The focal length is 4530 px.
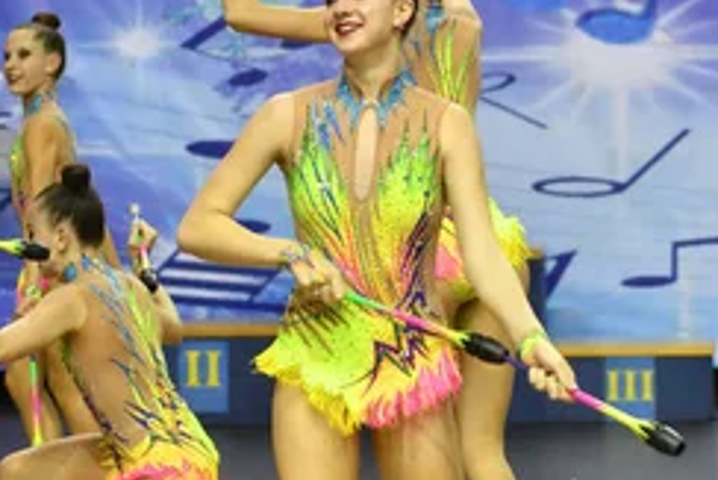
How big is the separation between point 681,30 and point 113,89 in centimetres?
225

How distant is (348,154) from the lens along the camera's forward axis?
6774 mm

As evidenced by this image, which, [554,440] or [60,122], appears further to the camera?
[554,440]

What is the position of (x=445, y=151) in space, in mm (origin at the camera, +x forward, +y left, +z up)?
(6788, -130, 132)

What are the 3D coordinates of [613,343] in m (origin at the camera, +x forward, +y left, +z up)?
(16.87, -0.95, -0.38)

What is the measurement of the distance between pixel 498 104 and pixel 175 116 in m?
1.28

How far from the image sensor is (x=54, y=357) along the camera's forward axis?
479 inches

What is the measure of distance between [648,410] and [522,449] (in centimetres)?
158

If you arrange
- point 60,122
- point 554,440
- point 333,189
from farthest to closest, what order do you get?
point 554,440 > point 60,122 > point 333,189

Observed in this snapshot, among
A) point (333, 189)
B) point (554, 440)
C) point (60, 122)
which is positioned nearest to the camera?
point (333, 189)

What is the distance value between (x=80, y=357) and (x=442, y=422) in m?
2.42

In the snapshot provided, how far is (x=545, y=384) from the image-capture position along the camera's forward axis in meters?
6.12

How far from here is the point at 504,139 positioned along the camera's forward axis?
17.7 meters

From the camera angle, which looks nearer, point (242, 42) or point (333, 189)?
point (333, 189)

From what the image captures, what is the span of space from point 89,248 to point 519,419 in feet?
25.5

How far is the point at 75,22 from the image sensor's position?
17.9m

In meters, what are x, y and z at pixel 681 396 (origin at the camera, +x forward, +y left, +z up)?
(16.97, -1.21, -0.58)

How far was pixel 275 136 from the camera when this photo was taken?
22.2 ft

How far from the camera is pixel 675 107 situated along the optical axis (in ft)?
58.2

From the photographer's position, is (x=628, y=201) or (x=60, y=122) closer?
(x=60, y=122)

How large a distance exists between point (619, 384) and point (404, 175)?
33.2ft

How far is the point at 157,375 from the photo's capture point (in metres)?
9.18

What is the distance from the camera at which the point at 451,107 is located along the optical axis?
6.87 meters
